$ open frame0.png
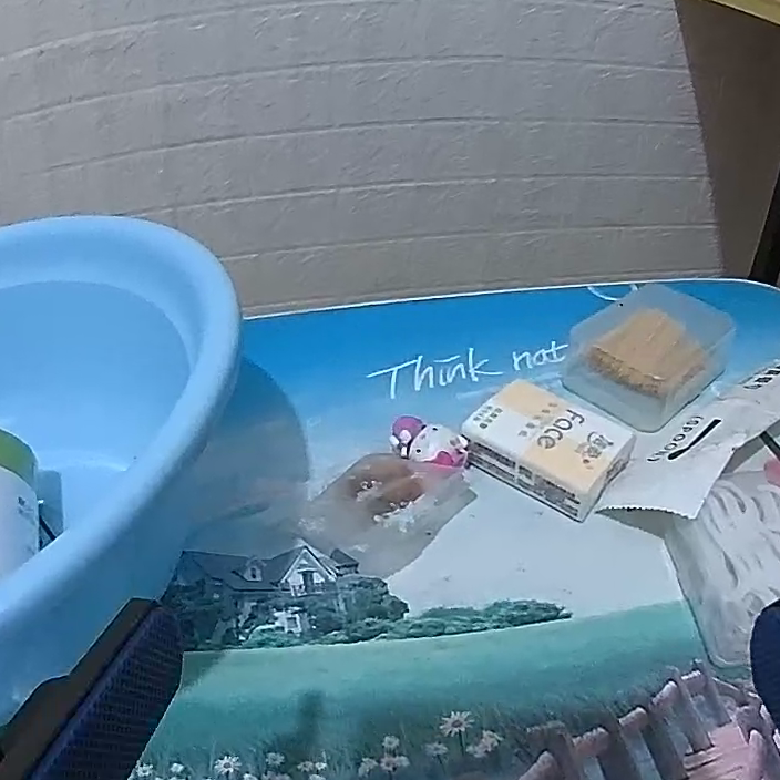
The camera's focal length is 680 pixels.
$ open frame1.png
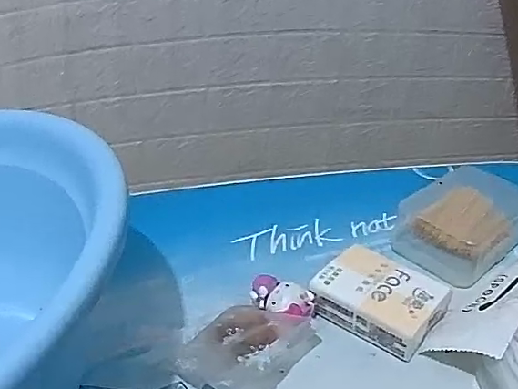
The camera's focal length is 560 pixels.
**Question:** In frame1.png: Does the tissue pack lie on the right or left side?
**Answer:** right

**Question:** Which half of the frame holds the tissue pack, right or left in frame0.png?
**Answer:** right

